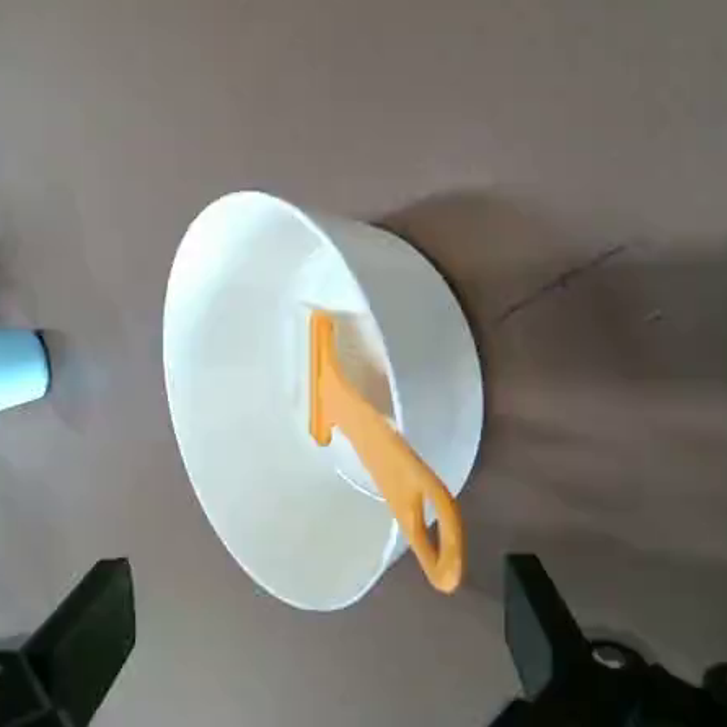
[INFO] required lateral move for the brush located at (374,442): Right
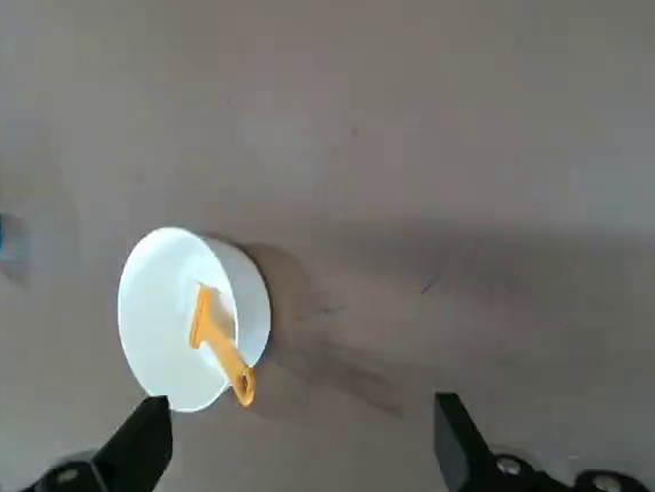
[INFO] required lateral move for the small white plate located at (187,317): Left
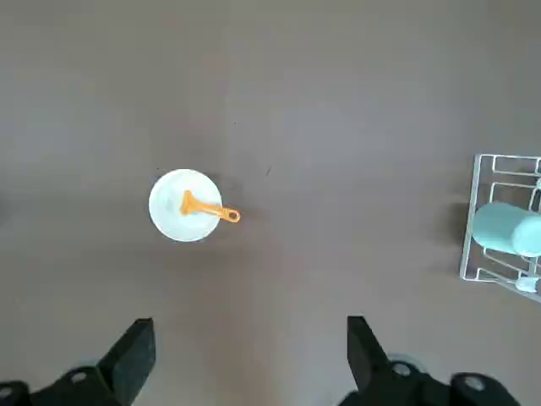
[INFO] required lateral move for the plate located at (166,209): Left
